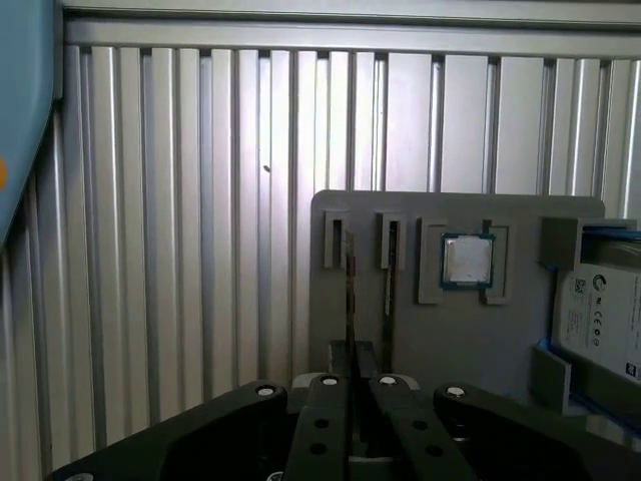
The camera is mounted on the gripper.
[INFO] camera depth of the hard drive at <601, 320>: 23.0 centimeters
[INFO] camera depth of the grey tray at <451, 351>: 28.0 centimeters
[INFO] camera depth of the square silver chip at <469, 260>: 26.2 centimeters
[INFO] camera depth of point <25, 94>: 23.3 centimeters
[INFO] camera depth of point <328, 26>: 26.6 centimeters
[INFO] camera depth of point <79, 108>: 26.4 centimeters
